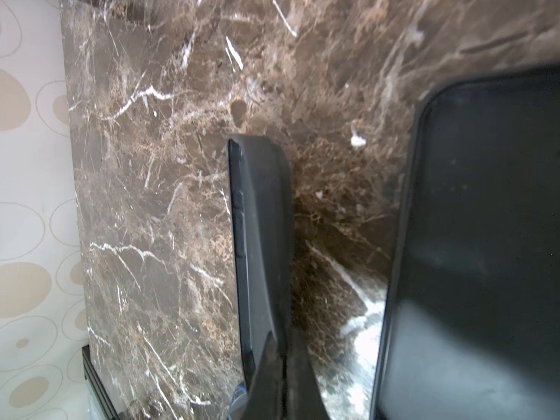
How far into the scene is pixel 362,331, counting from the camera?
11.6 centimeters.
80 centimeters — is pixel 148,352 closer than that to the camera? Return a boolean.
True
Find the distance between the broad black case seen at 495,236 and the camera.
7.9 centimeters.
